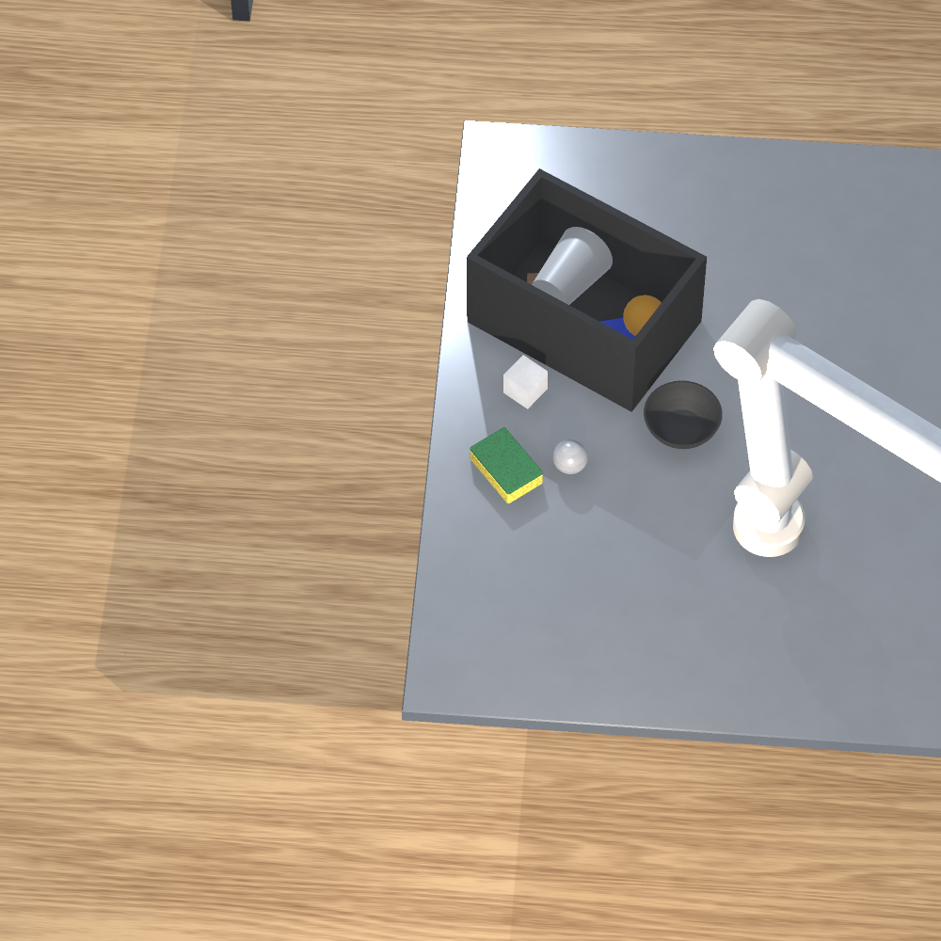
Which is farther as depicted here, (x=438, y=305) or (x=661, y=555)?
(x=438, y=305)

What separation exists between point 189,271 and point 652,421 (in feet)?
4.72

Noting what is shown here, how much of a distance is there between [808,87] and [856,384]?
6.495 ft

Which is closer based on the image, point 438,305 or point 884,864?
point 884,864

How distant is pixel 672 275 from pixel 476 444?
40.2 centimetres

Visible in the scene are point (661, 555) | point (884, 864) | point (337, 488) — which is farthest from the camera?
point (337, 488)

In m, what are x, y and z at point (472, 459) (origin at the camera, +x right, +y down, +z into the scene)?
(0.004, -0.016, 5.201)

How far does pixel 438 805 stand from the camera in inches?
228.54

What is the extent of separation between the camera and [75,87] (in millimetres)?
6625

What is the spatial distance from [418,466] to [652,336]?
3.566ft

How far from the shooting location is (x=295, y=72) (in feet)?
21.79

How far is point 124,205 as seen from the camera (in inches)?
254.93

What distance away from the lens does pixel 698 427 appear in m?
5.24

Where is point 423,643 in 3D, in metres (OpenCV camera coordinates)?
(-0.068, 0.251, 5.045)

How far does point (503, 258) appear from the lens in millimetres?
5314

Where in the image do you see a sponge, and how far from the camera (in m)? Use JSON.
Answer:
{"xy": [506, 465], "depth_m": 5.169}

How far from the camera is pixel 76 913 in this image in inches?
224.61

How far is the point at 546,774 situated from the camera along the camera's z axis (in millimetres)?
5834

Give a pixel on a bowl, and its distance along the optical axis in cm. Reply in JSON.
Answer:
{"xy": [682, 414], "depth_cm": 524.8}
